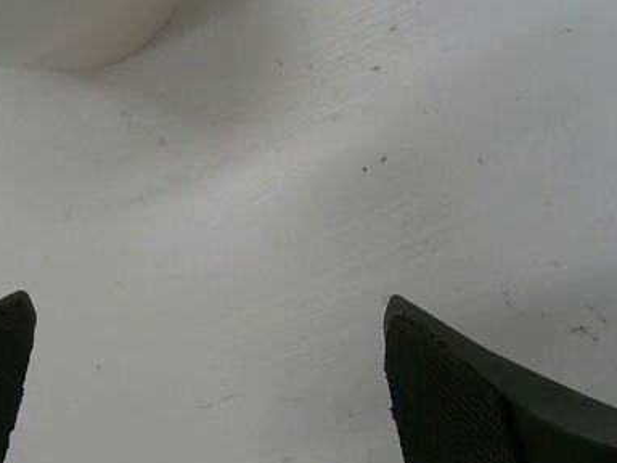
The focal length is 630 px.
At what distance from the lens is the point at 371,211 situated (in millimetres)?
356

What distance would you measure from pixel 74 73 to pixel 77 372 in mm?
189

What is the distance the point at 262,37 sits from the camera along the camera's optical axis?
0.349m

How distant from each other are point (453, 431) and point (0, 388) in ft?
0.292

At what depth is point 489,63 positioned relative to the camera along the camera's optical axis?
0.336 m

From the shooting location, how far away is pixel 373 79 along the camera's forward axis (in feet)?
1.131

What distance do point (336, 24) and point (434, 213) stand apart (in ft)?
0.375

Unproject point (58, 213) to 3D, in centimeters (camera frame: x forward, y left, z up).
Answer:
(37.9, 15.6, 1.2)

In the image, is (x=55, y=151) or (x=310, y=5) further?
(x=55, y=151)

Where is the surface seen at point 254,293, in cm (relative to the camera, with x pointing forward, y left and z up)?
(37.1, 3.2, -3.7)

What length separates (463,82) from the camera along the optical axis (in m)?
0.339

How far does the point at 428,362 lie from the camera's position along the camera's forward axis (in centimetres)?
11.5

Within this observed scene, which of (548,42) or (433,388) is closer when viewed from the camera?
(433,388)

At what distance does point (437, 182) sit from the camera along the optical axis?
349 millimetres

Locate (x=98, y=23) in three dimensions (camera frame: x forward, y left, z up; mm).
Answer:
(266, 91, 91)

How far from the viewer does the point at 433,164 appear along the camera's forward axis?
0.348 metres

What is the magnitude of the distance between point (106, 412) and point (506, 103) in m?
0.302

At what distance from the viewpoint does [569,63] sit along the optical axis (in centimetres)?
33.2

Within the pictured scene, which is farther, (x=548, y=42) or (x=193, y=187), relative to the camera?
(x=193, y=187)

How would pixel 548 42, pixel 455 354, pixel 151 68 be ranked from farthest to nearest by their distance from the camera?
1. pixel 151 68
2. pixel 548 42
3. pixel 455 354

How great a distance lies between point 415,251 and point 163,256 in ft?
0.484

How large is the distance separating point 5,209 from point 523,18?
1.048ft

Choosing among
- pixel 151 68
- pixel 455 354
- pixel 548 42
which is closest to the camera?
pixel 455 354
